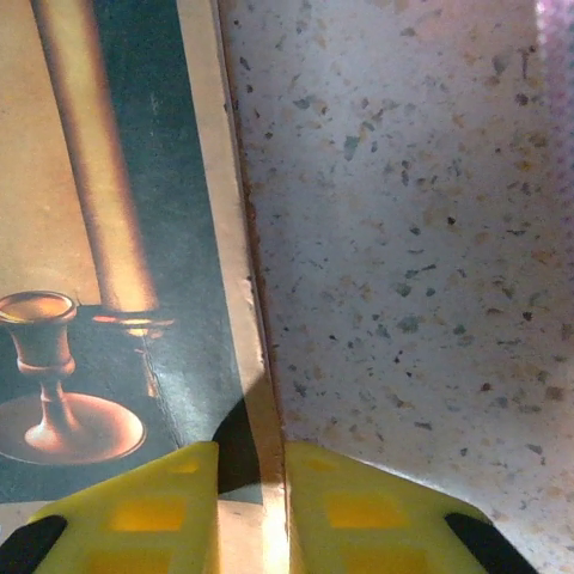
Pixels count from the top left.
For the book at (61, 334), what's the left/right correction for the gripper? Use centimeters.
Left: 3.9 centimeters.
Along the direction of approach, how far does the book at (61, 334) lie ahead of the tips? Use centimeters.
1.3 centimeters.
